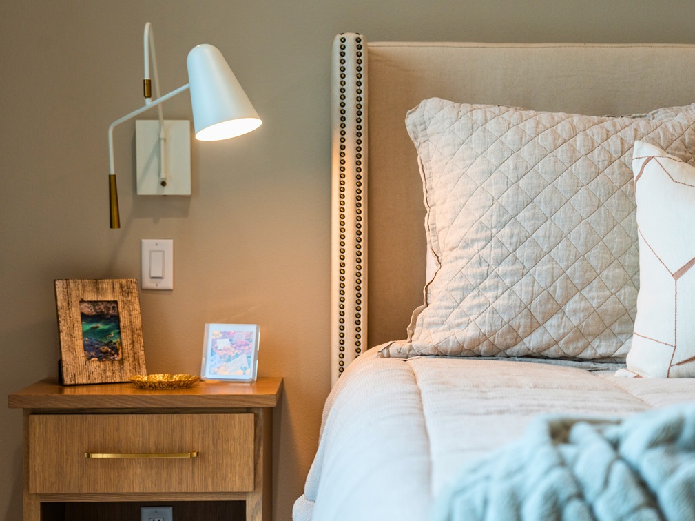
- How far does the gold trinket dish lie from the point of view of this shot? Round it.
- 1.9 m
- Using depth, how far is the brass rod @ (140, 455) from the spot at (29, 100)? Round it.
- 0.9 m
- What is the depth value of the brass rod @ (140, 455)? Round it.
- 1.8 m
